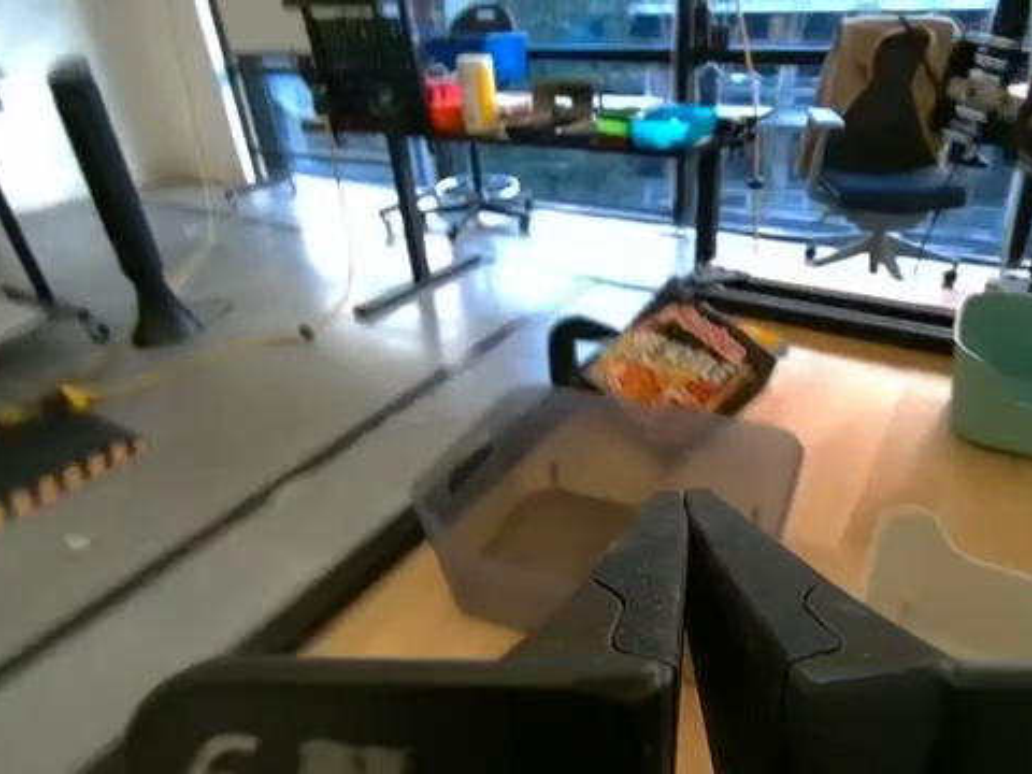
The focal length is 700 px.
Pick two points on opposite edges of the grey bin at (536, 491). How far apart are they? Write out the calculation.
True span ≈ 20.1 cm
Opposite edges: (432, 545), (754, 422)
Span in pixels = √((754 - 432)² + (545 - 422)²) = 345 px
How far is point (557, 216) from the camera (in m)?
3.99
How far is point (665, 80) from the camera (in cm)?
334.6
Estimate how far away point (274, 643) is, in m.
0.37
